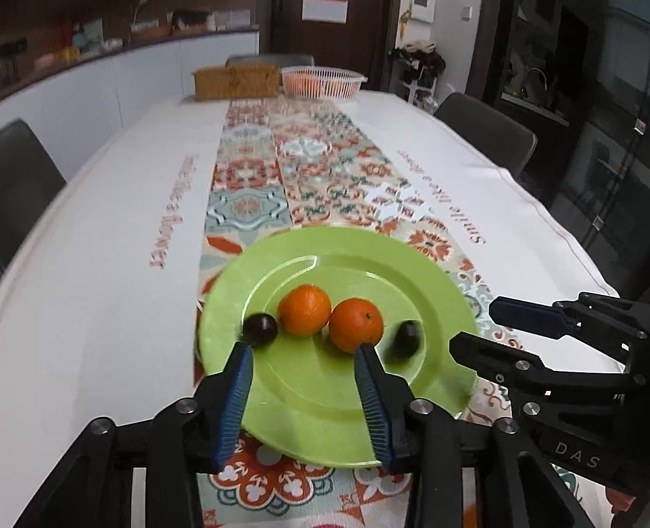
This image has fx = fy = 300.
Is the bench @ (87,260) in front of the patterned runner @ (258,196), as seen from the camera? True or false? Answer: True.
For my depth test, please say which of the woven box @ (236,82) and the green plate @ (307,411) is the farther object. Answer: The woven box.
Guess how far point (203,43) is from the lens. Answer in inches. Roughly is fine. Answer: 50 in.
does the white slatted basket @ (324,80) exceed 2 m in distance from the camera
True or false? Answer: False.
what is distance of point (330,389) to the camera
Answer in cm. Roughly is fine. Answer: 19 cm.
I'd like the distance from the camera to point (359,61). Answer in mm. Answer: 1929 mm.
